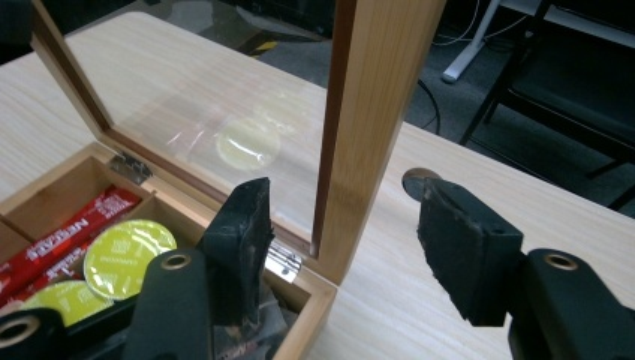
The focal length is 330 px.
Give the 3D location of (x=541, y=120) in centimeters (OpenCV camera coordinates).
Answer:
(61.0, -16.0, 87.7)

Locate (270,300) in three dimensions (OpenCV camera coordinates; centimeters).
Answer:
(-3.0, 7.7, 20.6)

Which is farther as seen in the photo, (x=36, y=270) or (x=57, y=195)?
(x=57, y=195)

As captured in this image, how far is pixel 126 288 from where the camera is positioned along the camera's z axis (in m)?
0.20

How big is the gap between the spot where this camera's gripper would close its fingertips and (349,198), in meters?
0.04

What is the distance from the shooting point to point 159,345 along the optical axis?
0.155 ft

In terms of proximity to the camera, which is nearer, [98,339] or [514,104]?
[98,339]

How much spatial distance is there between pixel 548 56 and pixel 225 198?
1.13m

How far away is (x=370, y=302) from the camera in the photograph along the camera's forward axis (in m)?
0.28

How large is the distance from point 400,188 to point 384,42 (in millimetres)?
285

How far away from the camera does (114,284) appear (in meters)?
0.20

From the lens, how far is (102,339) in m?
0.06

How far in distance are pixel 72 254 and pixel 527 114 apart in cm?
103.1

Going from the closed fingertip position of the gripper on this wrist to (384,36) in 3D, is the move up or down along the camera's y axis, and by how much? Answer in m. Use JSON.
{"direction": "up", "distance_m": 0.042}

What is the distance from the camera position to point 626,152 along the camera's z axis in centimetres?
78.9

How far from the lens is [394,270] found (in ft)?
0.96

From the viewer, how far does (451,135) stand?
1.35 metres

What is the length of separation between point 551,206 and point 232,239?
39.4cm

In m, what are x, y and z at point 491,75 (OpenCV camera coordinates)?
(0.892, -0.528, 1.649)

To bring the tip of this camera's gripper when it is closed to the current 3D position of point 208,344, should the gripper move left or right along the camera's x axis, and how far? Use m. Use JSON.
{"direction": "left", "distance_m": 0.025}

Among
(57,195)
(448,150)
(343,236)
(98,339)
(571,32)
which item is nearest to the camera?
(98,339)

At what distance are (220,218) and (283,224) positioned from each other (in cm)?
13.7

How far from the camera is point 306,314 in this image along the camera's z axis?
0.636 feet

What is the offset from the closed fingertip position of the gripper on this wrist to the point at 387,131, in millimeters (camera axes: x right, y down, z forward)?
(18, -25, 12)

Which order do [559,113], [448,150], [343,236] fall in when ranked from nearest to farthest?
[343,236], [448,150], [559,113]

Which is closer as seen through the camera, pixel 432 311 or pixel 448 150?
pixel 432 311

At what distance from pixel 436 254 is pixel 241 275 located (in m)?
0.05
